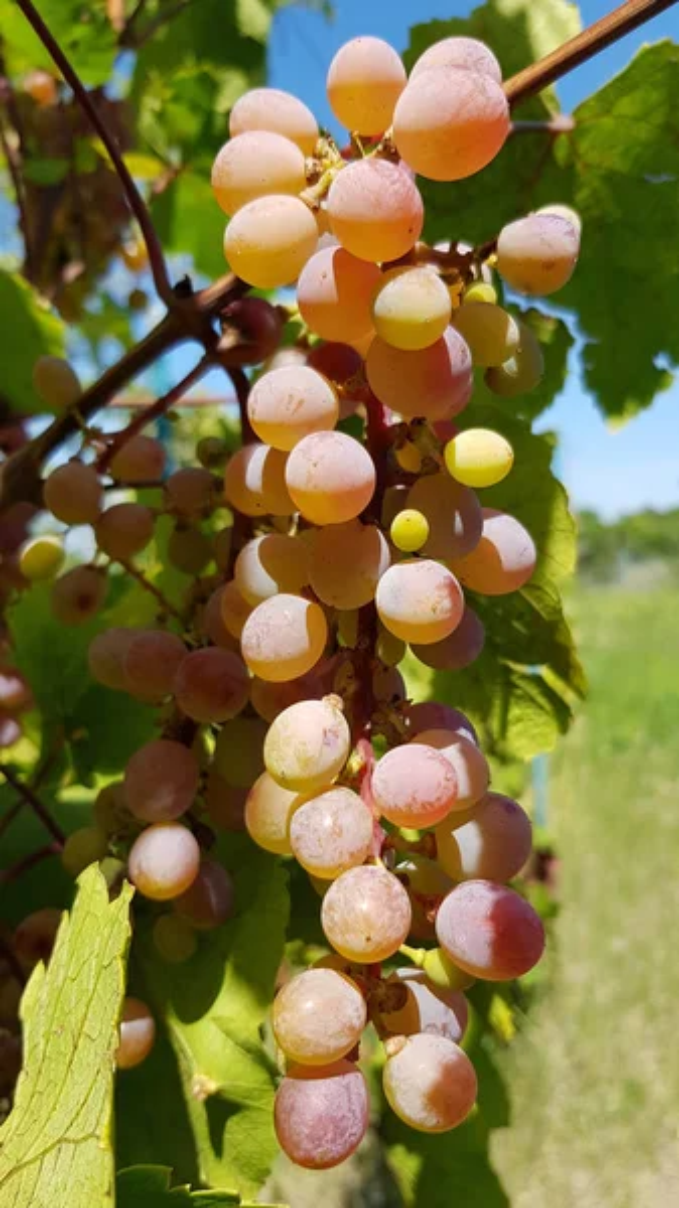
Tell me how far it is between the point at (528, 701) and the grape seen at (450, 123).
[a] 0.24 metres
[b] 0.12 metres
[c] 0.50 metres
[b]

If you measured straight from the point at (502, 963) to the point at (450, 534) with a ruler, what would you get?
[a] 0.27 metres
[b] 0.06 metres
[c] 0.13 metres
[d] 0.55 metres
[b]

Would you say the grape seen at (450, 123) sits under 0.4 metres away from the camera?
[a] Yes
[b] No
[a]

